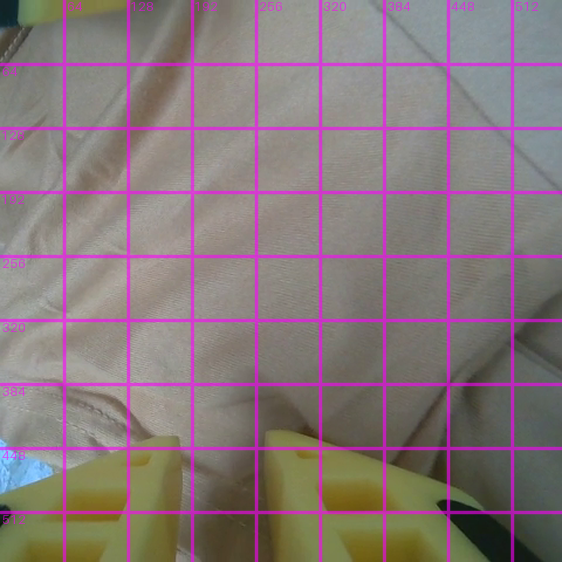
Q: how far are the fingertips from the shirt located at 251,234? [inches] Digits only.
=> 1.9
